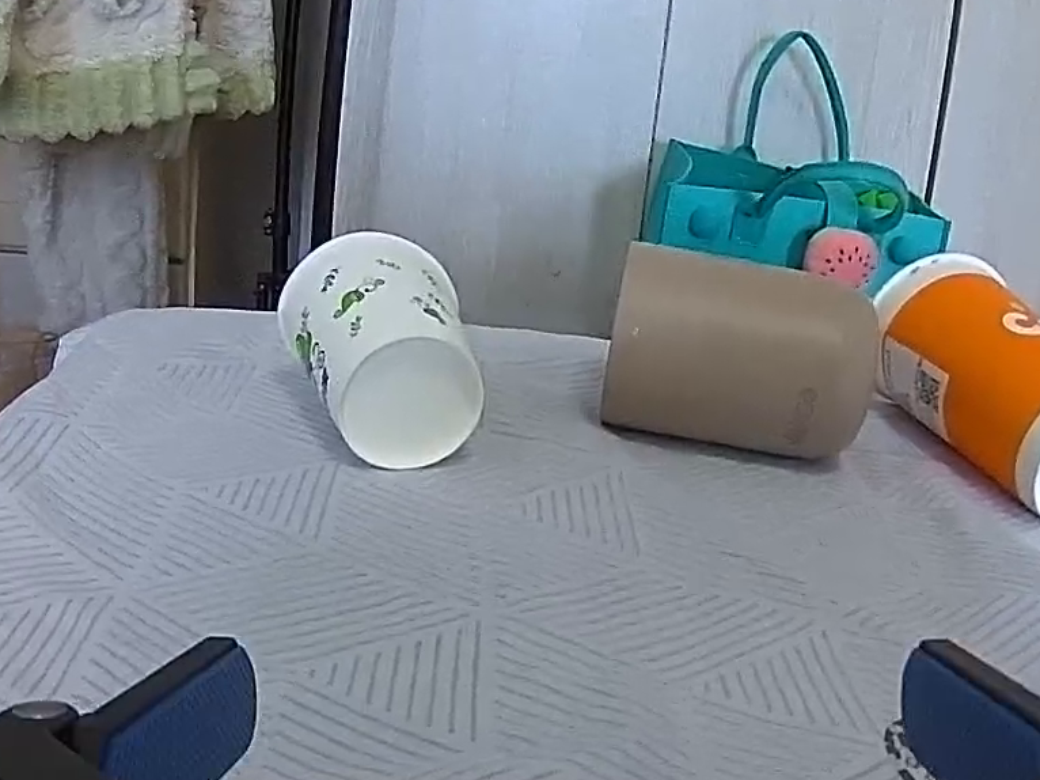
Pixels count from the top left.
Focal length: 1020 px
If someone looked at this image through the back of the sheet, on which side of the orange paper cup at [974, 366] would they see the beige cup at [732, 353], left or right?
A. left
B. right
B
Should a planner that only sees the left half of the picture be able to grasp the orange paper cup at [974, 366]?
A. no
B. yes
A
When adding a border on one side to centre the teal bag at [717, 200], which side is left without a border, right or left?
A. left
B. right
A
